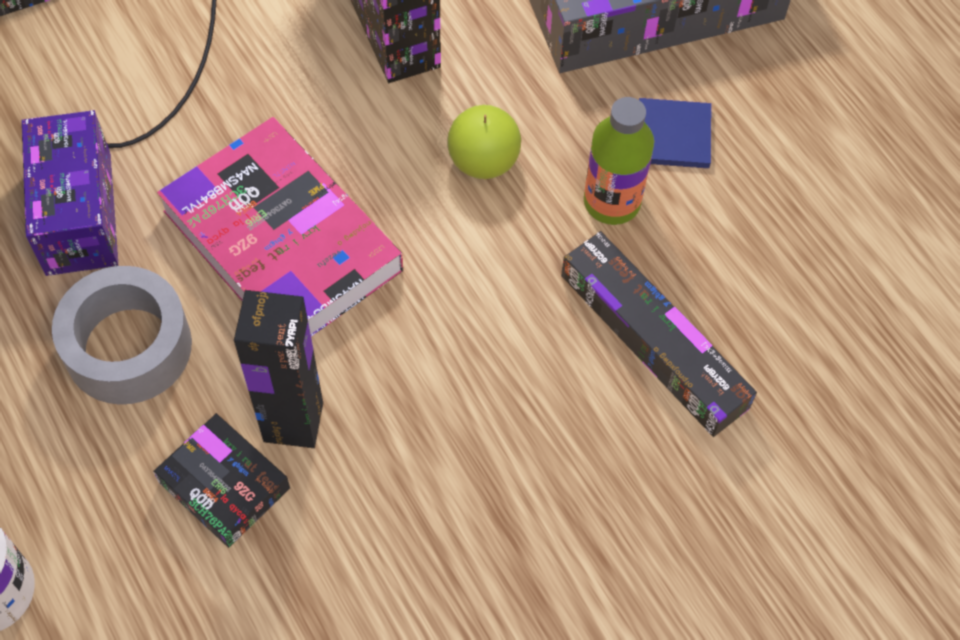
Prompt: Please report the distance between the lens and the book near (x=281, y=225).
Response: Roughly 4.4 feet.

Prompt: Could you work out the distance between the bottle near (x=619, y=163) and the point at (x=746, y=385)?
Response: Around 0.7 feet.

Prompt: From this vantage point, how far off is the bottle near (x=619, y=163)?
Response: The depth is 4.2 feet.

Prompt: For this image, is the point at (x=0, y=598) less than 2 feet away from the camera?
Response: no

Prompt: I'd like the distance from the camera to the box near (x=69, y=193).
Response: Looks like 4.3 feet.

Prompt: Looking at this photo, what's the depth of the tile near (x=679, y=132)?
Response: 4.6 feet, roughly.

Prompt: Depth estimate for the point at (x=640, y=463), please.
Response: The camera is 4.2 feet from the point at (x=640, y=463).

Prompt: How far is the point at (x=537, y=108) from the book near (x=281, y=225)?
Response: Close to 0.9 feet.

